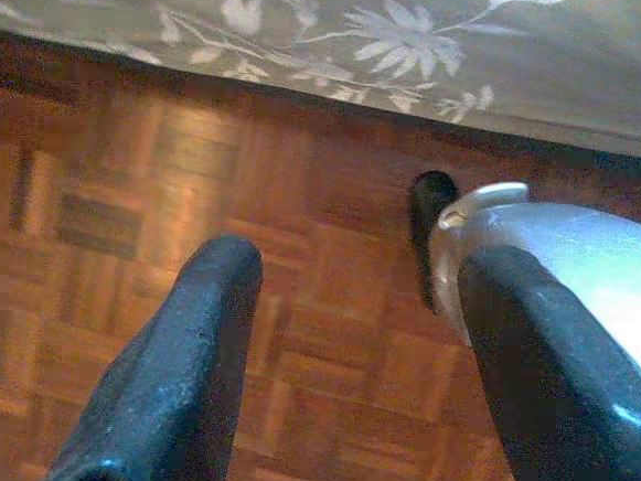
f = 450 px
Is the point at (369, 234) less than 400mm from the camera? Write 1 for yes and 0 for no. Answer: 0
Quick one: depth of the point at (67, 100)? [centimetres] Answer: 64.2cm
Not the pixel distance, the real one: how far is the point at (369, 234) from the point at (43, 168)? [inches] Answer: 19.4in
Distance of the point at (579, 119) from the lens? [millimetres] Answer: 351mm
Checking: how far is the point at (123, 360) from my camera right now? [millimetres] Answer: 62mm
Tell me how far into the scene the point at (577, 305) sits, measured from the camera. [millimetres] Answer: 69mm
